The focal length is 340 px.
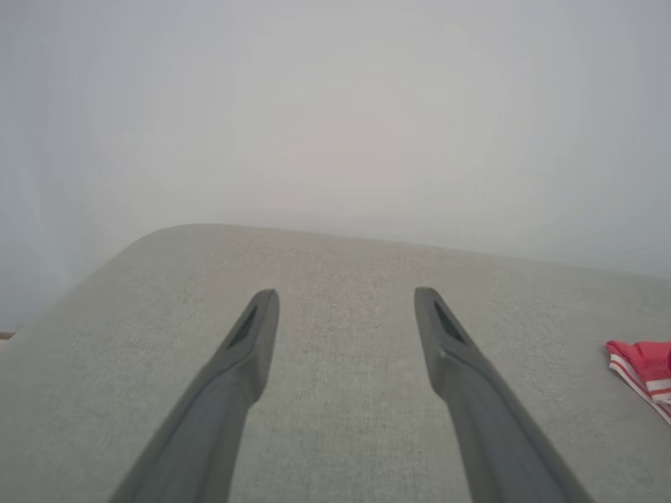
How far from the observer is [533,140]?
55.6cm

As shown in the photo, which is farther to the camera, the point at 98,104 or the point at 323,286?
the point at 98,104

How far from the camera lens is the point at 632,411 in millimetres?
243

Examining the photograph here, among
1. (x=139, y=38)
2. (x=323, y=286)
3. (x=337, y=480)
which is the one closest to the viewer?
(x=337, y=480)

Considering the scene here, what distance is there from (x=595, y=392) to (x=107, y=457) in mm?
341

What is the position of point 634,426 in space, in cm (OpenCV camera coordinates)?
(21.5, 12.7, 23.4)

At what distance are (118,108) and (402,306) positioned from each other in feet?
1.94

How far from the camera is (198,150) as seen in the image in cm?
62.1

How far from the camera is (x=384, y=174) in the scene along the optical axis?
23.97 inches

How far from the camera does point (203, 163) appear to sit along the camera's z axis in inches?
24.91

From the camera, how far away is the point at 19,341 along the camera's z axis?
11.51 inches

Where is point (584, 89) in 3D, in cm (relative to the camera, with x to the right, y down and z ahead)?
(39.0, -25.4, 50.8)

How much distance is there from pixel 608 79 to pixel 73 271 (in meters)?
1.10

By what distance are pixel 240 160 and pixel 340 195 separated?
0.19m

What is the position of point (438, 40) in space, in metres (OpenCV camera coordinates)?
(0.152, -0.314, 0.493)

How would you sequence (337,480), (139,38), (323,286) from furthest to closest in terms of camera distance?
1. (139,38)
2. (323,286)
3. (337,480)

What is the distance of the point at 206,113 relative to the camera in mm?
585

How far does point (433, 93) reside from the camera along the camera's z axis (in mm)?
534

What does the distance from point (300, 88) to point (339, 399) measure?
0.48m

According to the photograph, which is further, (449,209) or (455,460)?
(449,209)

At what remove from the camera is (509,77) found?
511 mm

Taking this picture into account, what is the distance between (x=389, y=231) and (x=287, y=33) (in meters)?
0.37

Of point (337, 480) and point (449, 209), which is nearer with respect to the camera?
point (337, 480)
